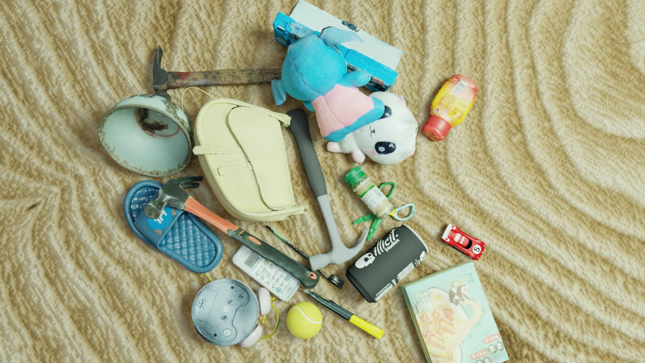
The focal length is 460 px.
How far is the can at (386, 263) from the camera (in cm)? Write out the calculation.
Opposite edges: (356, 289), (418, 234)
Physical size parallel to the image plane ≈ 15.3 cm
Apparent size = sqrt((418 - 356)^2 + (289 - 234)^2) = 83 px
Distance from the camera = focal length * physical size / apparent size = 460 * 15.3 / 83 = 84.8 cm
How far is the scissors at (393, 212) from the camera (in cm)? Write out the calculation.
Opposite edges: (352, 222), (396, 184)
Physical size parallel to the image plane ≈ 11.3 cm
Apparent size = sqrt((396 - 352)^2 + (222 - 184)^2) = 58 px
Distance from the camera = focal length * physical size / apparent size = 460 * 11.3 / 58 = 89.6 cm
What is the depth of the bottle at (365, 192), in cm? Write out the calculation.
Opposite edges: (348, 171), (388, 214)
Physical size parallel to the image plane ≈ 11.2 cm
Apparent size = sqrt((388 - 348)^2 + (214 - 171)^2) = 59 px
Distance from the camera = focal length * physical size / apparent size = 460 * 11.2 / 59 = 87.3 cm
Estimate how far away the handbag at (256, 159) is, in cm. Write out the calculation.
Opposite edges: (245, 102), (245, 221)
Physical size parallel to the image plane ≈ 21.3 cm
Apparent size = 221 - 102 = 119 px
Distance from the camera = focal length * physical size / apparent size = 460 * 21.3 / 119 = 82.3 cm
